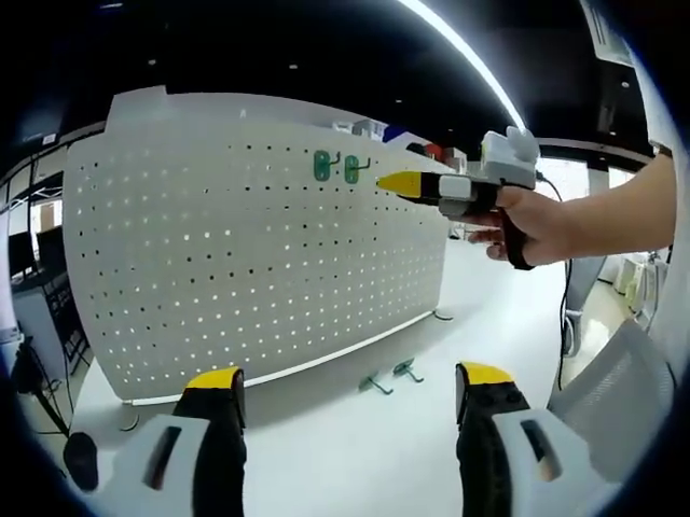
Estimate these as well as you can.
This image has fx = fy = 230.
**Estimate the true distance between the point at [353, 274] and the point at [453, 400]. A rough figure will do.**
Roughly 10 in

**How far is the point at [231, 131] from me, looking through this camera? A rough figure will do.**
Roughly 8 in

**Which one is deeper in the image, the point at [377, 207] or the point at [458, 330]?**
The point at [458, 330]

